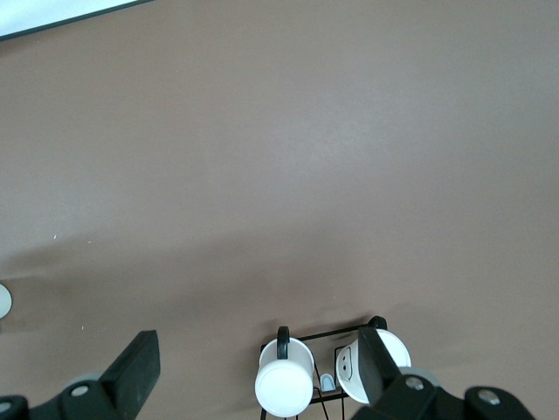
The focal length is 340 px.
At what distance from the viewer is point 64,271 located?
65.0cm

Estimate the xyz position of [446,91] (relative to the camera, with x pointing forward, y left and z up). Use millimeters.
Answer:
(588, -289, 210)

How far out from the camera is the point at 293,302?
641mm

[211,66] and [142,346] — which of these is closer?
[142,346]

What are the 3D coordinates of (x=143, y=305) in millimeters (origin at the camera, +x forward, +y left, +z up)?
(653, 268, -183)

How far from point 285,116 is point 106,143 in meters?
0.332

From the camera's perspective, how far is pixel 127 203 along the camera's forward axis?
2.071ft

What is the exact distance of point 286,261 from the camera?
633 mm

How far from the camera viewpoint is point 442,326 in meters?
0.635

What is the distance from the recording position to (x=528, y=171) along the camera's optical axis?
0.597 m

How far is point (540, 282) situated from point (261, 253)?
1.700 feet

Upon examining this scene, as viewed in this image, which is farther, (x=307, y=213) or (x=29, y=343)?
(x=29, y=343)

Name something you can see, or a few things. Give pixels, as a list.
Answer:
- wire rack (330, 398)

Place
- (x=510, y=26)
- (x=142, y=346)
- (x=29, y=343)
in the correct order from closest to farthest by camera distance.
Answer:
1. (x=142, y=346)
2. (x=510, y=26)
3. (x=29, y=343)

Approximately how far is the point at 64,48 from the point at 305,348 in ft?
2.239

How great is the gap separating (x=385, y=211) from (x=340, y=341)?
0.263m

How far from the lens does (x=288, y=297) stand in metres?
0.641

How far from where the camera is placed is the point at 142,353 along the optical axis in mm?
132
